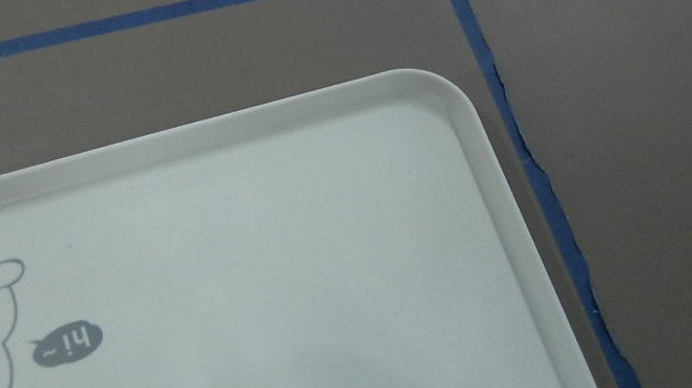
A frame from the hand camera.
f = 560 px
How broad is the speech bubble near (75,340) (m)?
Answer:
Maybe 0.016 m.
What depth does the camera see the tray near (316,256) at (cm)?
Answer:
Looks like 25.5 cm.
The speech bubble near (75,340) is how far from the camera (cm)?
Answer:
It's roughly 23.7 cm from the lens.
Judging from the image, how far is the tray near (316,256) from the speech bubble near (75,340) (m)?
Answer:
About 0.107 m.
